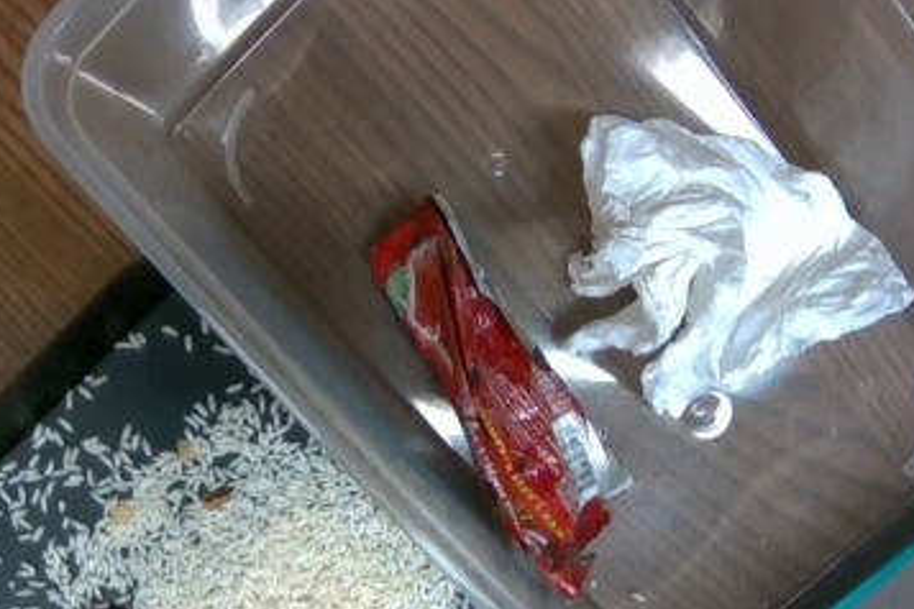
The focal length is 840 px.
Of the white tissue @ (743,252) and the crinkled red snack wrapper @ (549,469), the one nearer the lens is the white tissue.
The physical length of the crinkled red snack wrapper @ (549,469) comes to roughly 0.13 meters.
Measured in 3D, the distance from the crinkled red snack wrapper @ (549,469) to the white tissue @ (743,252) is 0.10 meters.
